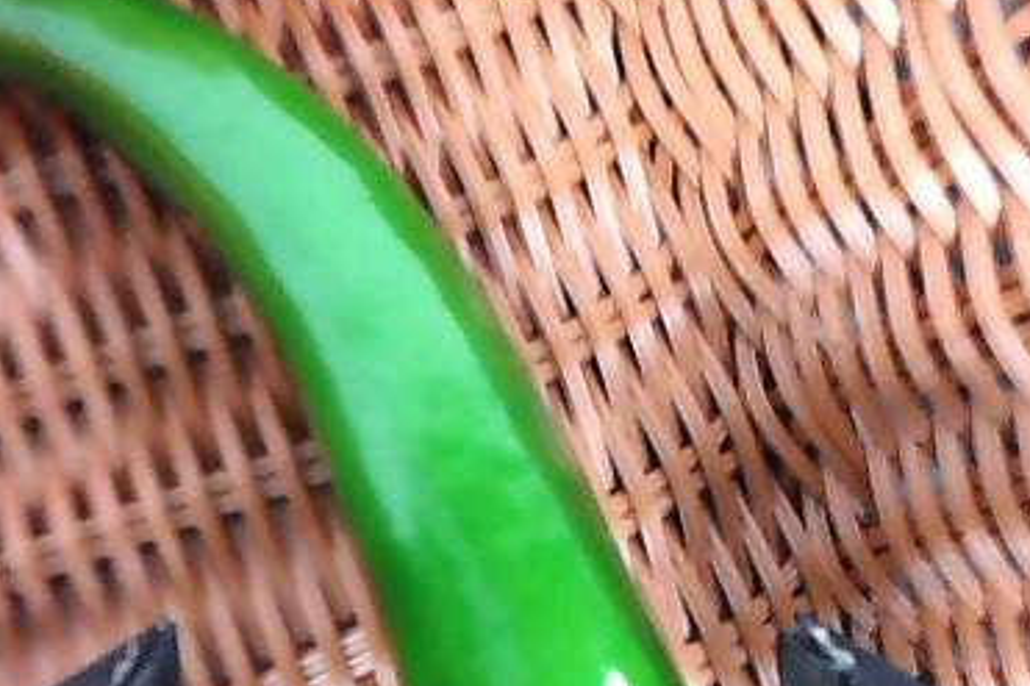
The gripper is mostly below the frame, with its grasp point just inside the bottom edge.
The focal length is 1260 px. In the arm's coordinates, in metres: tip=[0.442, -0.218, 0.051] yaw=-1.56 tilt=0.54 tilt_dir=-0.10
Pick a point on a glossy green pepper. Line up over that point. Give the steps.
Glossy green pepper: pixel (434, 490)
Spot straight below the gripper: (483, 662)
Gap right in the image ≈ -0.006 m
Gap up in the image ≈ 0.017 m
Image right, in the arm's axes = (cos(yaw), sin(yaw)) = (cos(-1.56), sin(-1.56)) = (0.011, -1.000)
Image up, in the arm's axes = (-sin(yaw), cos(yaw)) = (1.000, 0.011)
Move = gap right × image right + gap up × image up = -0.006 × (0.011, -1.000) + 0.017 × (1.000, 0.011) = (0.017, 0.006) m
New position = tip + move = (0.442, -0.218) + (0.017, 0.006) = (0.459, -0.212) m
Length of the move = √(0.017² + 0.006²) = 0.018 m
Lined up already (within 0.02 m)? 0.018 < 0.02, so yes
